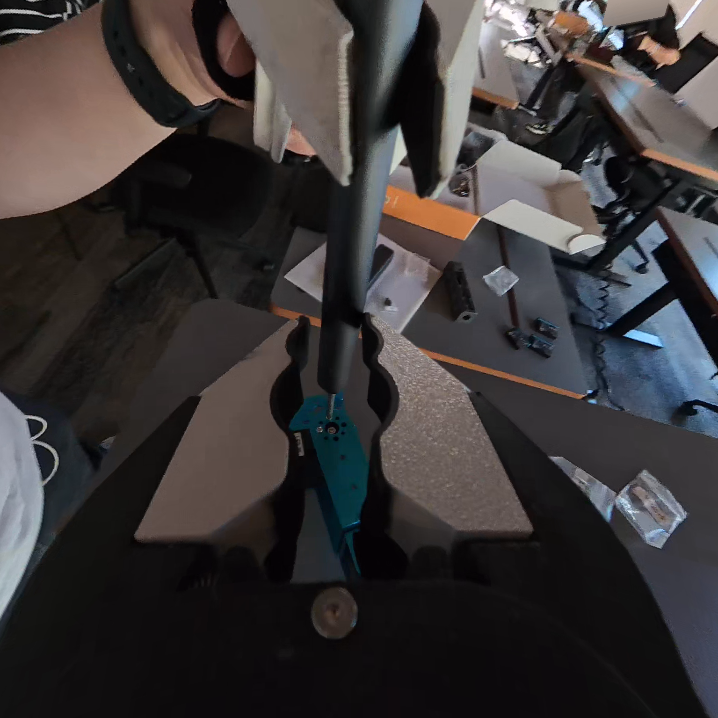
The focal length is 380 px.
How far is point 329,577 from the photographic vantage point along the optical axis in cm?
22.7

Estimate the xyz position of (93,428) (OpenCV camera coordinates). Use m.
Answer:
(-0.867, 0.226, 1.184)

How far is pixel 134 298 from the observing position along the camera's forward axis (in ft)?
4.877

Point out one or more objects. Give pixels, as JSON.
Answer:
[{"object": "white open box", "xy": [538, 203]}, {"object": "screwdriver", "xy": [358, 193]}]

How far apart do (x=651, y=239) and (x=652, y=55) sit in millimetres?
1696

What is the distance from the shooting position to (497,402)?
33.7 cm

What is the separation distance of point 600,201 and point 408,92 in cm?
384.5

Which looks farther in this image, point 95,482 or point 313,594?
point 95,482

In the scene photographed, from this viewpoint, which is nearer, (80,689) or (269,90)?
(80,689)

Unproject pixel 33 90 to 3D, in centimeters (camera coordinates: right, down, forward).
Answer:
(-18.1, -14.9, 19.7)

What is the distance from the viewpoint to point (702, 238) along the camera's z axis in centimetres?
164.6

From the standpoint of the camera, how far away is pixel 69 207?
1.643 meters

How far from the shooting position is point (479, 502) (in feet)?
0.231

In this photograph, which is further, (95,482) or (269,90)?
(95,482)

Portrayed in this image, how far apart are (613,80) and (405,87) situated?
3382mm

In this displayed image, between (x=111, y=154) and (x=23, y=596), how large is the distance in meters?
0.259

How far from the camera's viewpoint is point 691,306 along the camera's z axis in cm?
148.4

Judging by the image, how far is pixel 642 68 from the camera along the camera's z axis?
3392mm
